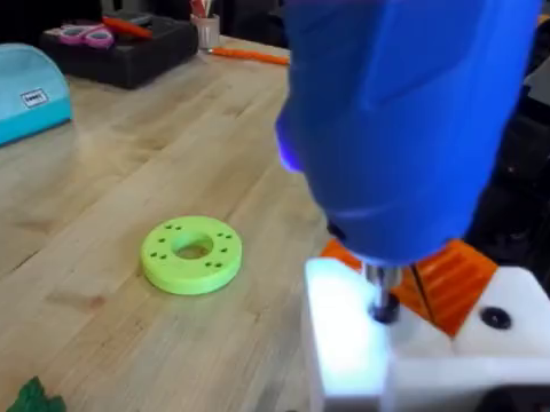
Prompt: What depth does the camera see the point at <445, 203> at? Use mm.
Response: 78

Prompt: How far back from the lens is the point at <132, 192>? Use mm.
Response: 458

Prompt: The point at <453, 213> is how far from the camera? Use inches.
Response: 3.2

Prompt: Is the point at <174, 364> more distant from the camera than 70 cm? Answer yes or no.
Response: No.

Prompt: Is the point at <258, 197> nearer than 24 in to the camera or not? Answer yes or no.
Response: Yes.

